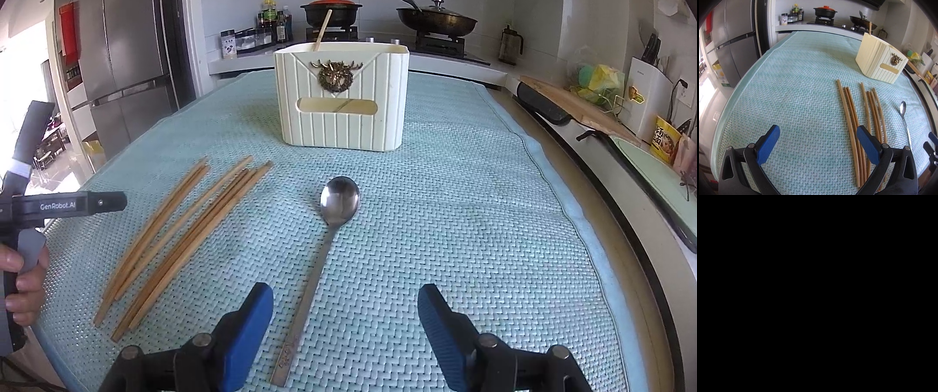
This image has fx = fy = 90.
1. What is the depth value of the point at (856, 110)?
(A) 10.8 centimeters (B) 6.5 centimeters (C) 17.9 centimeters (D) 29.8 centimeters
(C) 17.9 centimeters
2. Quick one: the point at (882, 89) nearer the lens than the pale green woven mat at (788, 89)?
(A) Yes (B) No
(B) No
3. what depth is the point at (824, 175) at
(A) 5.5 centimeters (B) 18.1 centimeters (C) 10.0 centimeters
(C) 10.0 centimeters
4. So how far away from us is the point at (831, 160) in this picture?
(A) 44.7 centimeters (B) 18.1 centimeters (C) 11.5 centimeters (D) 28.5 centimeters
(C) 11.5 centimeters
